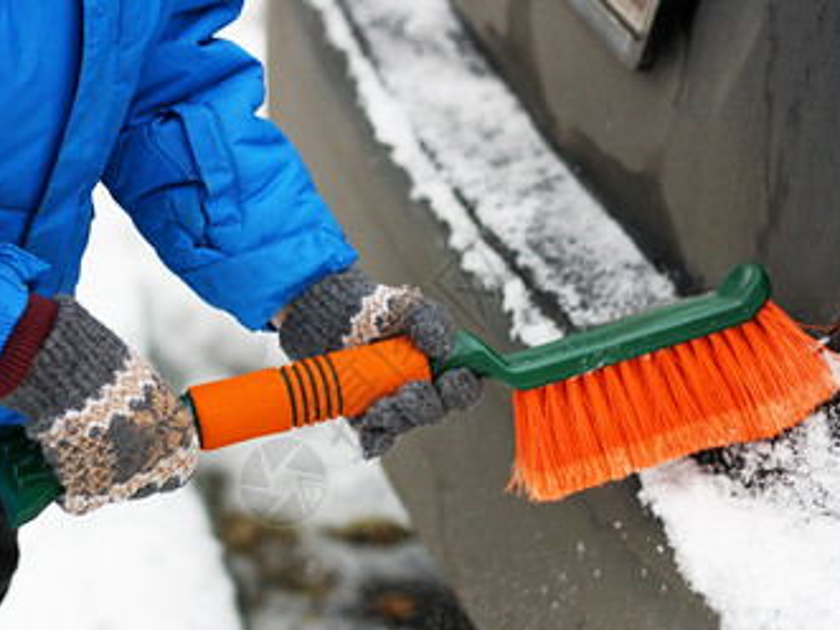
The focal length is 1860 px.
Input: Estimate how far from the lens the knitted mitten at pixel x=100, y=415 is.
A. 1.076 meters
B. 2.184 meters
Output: A. 1.076 meters
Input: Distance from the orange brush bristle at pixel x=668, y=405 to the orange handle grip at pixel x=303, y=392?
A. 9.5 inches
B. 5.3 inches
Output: A. 9.5 inches
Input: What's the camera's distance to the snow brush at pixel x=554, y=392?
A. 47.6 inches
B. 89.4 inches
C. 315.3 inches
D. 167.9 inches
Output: A. 47.6 inches
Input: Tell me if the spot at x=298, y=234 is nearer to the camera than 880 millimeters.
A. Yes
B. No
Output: B. No
